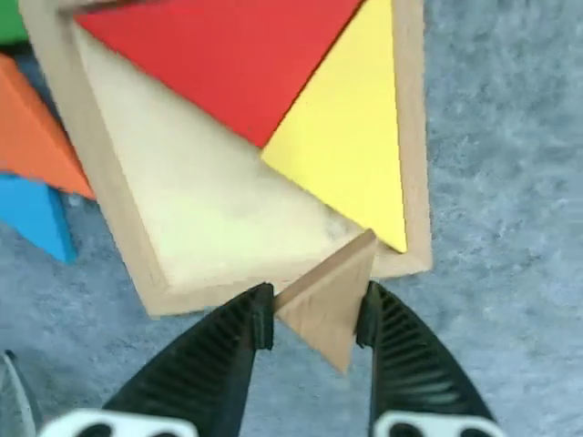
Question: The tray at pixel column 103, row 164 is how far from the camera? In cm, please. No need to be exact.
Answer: roughly 15 cm

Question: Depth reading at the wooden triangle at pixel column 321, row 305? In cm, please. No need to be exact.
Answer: roughly 12 cm

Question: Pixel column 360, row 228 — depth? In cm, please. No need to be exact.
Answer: roughly 16 cm

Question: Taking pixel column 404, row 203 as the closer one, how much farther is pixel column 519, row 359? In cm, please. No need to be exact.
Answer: roughly 4 cm

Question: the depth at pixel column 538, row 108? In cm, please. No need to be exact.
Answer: roughly 15 cm

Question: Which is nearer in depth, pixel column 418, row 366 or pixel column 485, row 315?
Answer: pixel column 418, row 366

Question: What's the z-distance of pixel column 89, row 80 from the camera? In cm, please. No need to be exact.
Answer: roughly 14 cm

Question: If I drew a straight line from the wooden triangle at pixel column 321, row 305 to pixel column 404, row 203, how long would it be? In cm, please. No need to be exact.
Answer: roughly 6 cm

